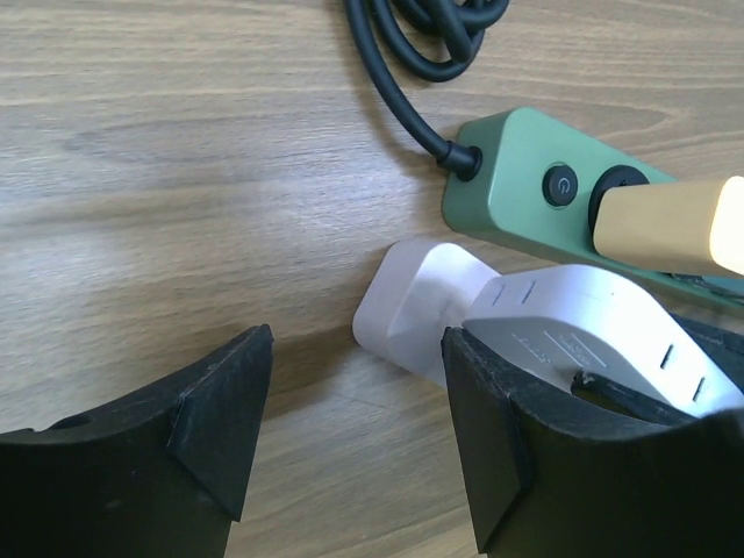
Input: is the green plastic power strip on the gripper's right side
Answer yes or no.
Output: yes
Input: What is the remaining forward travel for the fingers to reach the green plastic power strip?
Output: Something like 3.9 centimetres.
